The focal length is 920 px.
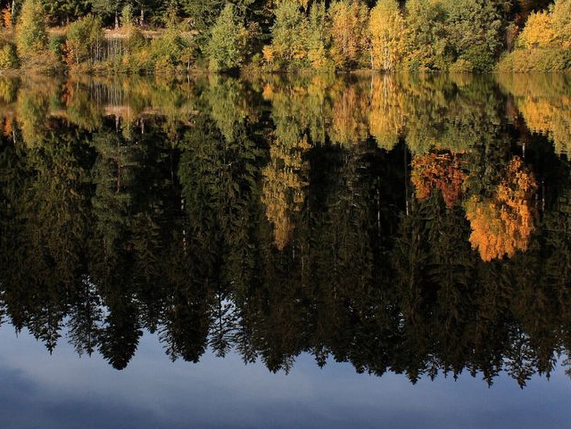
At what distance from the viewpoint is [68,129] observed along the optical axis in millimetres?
29276

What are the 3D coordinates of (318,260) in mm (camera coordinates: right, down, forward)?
(448, 621, 12369)

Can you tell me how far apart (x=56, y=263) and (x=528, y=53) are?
5864cm

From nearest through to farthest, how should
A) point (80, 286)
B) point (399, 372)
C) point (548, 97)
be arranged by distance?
1. point (399, 372)
2. point (80, 286)
3. point (548, 97)

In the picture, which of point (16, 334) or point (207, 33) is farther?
point (207, 33)

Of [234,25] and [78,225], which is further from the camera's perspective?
[234,25]

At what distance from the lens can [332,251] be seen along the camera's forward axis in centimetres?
1283

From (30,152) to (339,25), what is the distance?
4846 centimetres

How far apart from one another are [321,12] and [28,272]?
59.4 m

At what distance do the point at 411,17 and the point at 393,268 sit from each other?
57130mm

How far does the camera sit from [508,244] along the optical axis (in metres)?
12.9

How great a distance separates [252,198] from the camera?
16.8 metres

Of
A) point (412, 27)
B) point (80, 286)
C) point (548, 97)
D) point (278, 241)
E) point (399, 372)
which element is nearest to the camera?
point (399, 372)

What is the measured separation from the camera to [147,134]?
27744mm

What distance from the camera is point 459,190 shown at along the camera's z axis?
17.1 meters

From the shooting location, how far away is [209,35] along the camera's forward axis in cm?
6977

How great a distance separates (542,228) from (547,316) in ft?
13.4

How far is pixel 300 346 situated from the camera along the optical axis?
9.58m

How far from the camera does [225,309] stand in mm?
10586

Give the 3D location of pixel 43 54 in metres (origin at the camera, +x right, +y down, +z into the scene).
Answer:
(-18.55, -12.23, 69.91)

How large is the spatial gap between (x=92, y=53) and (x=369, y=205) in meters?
58.6

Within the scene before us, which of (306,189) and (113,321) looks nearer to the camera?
(113,321)

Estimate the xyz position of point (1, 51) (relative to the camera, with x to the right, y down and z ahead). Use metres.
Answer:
(-21.76, -12.50, 69.88)
